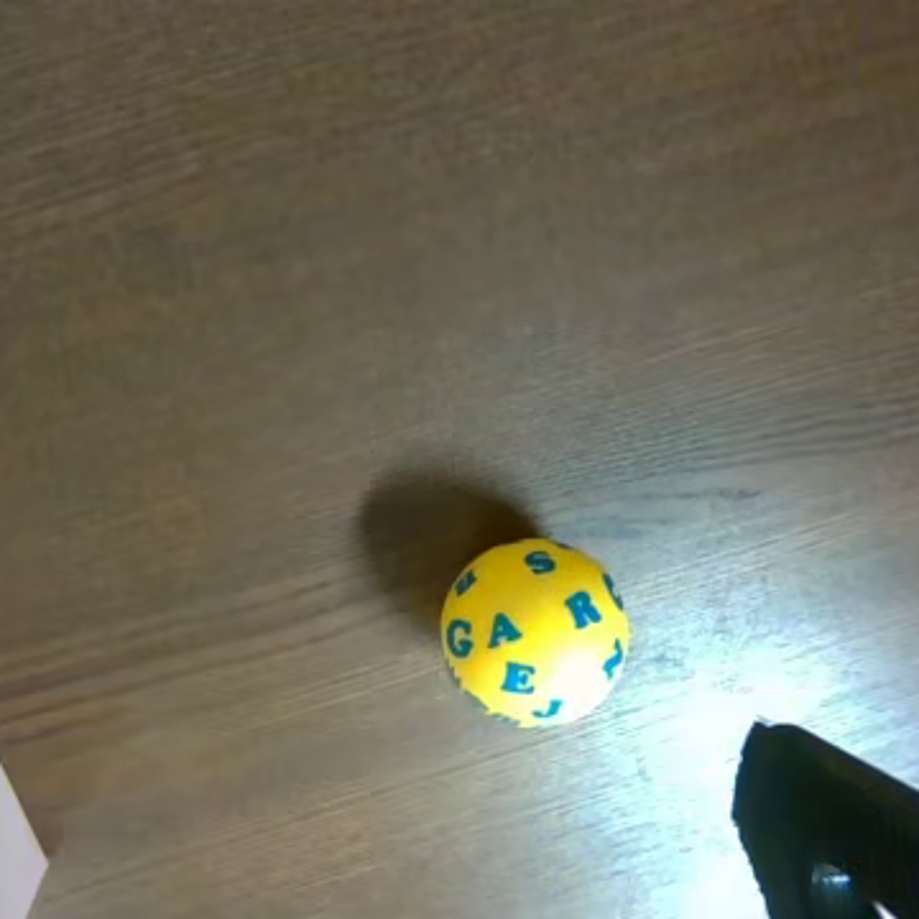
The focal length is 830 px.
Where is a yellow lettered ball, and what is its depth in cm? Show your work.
Location: (537, 626)
Endpoints: (470, 566), (602, 697)
Apparent size = sqrt((602 - 470)^2 + (697 - 566)^2) = 186 px
Physical size ≈ 6.0 cm
Distance = focal length * physical size / apparent size = 830 * 6.0 / 186 = 26.8 cm
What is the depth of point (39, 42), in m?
0.279
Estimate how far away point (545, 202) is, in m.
0.305
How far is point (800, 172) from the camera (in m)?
0.313
